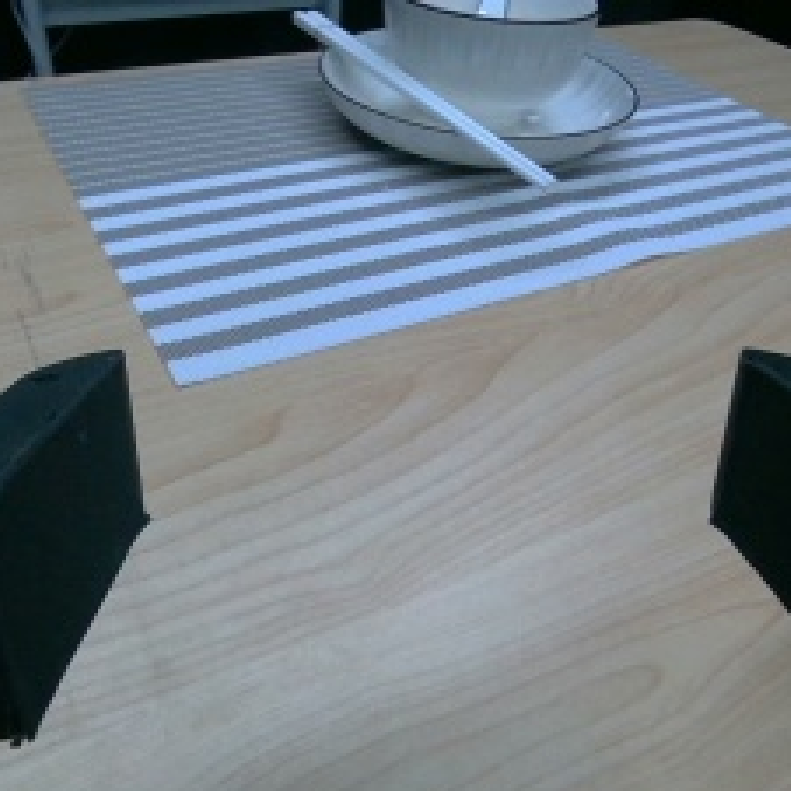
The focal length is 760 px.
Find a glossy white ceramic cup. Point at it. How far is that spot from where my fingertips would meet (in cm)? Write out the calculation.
Where the fingertips would meet: at (418, 387), depth ≈ 10.8 cm
Glossy white ceramic cup: at (495, 61), depth ≈ 38.0 cm
Ahead = object depth - fingertip depth = 38.0 - 10.8 = 27.2 cm
Right of the fingertips ≈ 5.0 cm
Down from the fingertips ≈ -17.6 cm
Distance = √(ahead² + right² + down²) = √(27.2² + 5.0² + (-17.6)²) = 32.8 cm
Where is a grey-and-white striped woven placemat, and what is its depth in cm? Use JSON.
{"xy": [299, 239], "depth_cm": 34.3}
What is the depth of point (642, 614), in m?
0.211
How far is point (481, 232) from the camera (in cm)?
36.1
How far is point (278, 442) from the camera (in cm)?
24.8
